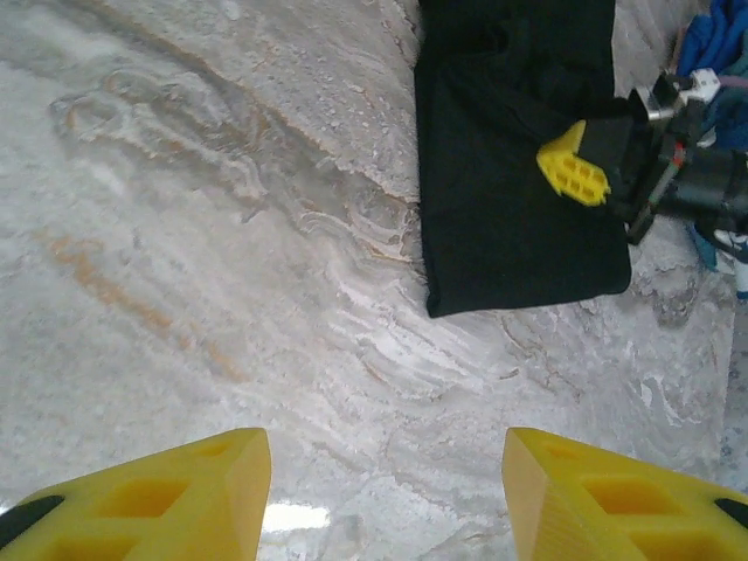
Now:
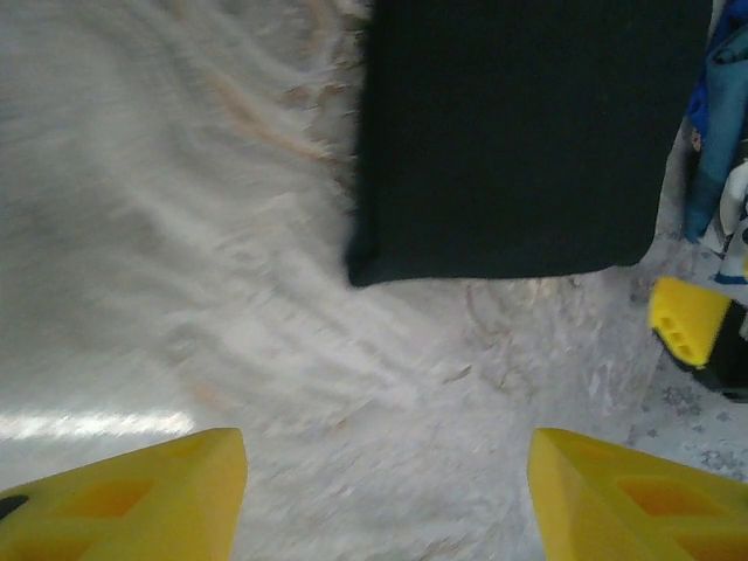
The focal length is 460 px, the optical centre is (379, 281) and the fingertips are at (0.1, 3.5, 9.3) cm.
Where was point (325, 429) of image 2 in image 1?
[431, 399]
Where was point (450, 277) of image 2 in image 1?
[483, 310]
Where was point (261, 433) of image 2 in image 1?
[399, 396]
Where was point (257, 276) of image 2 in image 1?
[388, 317]
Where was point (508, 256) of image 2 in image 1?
[518, 296]
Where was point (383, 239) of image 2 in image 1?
[442, 293]
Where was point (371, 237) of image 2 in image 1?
[436, 293]
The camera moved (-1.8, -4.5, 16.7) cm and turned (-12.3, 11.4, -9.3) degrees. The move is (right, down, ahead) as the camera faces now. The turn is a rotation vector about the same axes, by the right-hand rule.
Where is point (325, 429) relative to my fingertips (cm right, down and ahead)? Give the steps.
In image 1: (431, 399)
Lens distortion: small
Corrected for the turn = (431, 399) rotated by (12.3, -11.4, 9.3) degrees = (328, 297)
Parallax in y = 297 - 429 = -132 px
Pixels from centre = 297 - 281 = 16 px
Depth = (focal length · move down - pixels from centre · move ahead) / parallax = (460 · (-4.5) - 16 · 16.7) / (-132) = (-2070 - 267.2) / (-132) = -2337.2 / (-132) = 17.7 cm
Right of the camera = (x - centre x) · depth / focal length = (325 - 379) · 17.7 / 460 = -2.1 cm
Down from the camera = (y - centre y) · depth / focal length = (429 - 281) · 17.7 / 460 = 5.7 cm
From the fingertips = (right, down, depth) - fingertips = (-2.1, 5.7, 17.7) - (0.1, 3.5, 9.3) = (-2.2, 2.2, 8.4) cm
Between the fingers? no
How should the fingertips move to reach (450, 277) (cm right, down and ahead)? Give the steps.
In image 1: (483, 310)
Lens distortion: small
Corrected for the turn = (483, 310) rotated by (12.3, -11.4, 9.3) degrees = (392, 220)
Parallax in x = 392 - 450 = -58 px
Pixels from centre = 392 - 379 = 13 px
Depth = (focal length · move right - pixels from centre · move ahead) / parallax = (460 · (-1.8) - 13 · 16.7) / (-58) = (-828 - 217.1) / (-58) = -1045.1 / (-58) = 18.0 cm
Right of the camera = (x - centre x) · depth / focal length = (450 - 379) · 18.0 / 460 = 2.8 cm
Down from the camera = (y - centre y) · depth / focal length = (277 - 281) · 18.0 / 460 = -0.2 cm
From the fingertips = (right, down, depth) - fingertips = (2.8, -0.2, 18.0) - (0.1, 3.5, 9.3) = (2.7, -3.7, 8.7) cm
Between the fingers? no
